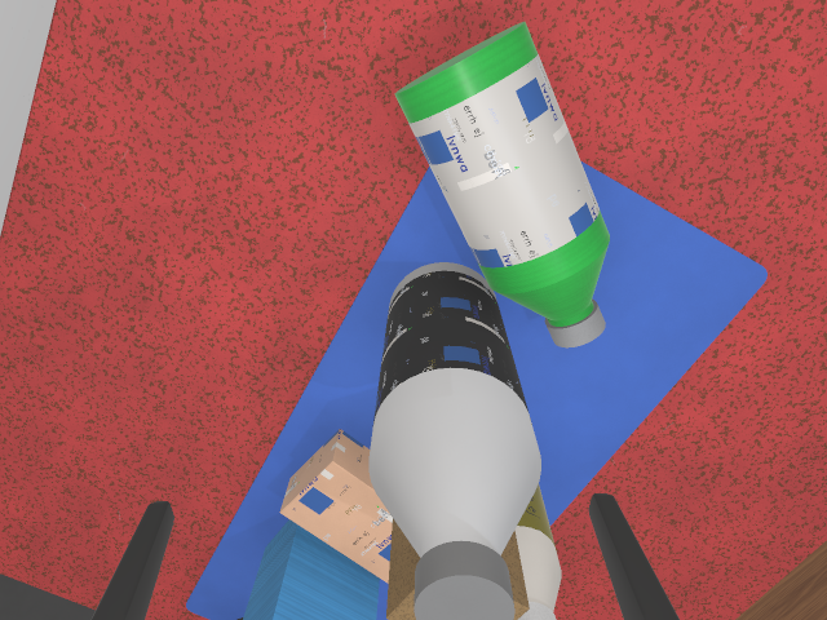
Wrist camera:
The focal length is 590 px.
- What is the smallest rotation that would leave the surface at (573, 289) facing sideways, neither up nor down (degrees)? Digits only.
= 56
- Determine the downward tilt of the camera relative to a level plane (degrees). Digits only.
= 66
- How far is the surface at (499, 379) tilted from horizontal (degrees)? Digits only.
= 90
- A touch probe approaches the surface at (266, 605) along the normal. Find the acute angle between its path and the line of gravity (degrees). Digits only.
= 90
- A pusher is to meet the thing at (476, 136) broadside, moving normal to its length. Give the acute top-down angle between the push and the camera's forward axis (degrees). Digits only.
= 63
